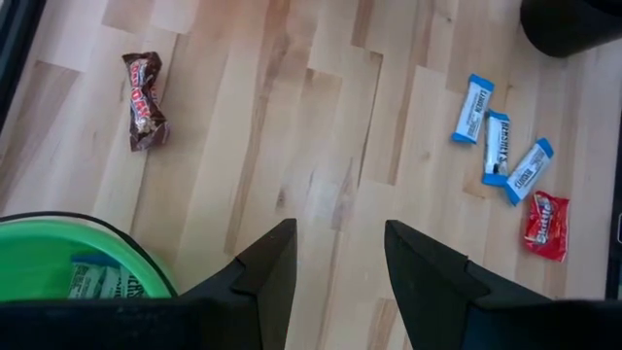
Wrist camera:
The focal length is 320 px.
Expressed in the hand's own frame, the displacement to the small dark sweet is 17.1 centimetres left, 0.2 centimetres up and 20.5 centimetres forward.
